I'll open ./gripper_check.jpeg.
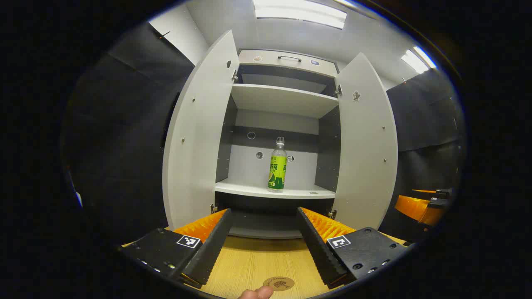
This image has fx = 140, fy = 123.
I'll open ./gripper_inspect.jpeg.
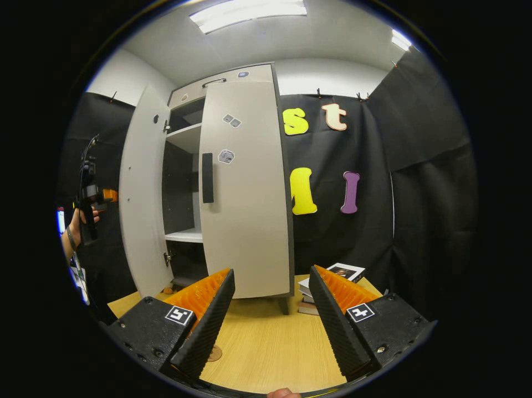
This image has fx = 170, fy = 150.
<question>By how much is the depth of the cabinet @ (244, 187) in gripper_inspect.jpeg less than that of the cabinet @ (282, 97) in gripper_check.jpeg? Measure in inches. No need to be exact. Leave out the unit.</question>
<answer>4</answer>
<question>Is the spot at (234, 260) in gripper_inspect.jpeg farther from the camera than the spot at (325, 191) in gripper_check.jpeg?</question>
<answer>No.</answer>
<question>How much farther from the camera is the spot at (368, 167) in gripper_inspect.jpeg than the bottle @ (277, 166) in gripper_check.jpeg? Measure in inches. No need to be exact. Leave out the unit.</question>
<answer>18</answer>
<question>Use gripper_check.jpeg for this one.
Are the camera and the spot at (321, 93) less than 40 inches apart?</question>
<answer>Yes.</answer>
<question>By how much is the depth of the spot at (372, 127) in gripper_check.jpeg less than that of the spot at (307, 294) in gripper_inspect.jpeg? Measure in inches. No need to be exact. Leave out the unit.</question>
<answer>7</answer>
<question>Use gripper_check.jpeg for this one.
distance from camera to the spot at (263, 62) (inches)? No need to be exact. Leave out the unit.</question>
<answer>19</answer>
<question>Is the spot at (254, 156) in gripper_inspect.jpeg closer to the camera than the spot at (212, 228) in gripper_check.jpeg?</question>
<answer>No.</answer>
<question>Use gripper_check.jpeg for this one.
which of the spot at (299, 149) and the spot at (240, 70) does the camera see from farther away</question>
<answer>spot at (299, 149)</answer>
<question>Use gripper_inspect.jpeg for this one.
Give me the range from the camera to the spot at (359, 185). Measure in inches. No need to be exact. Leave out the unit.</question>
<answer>37</answer>
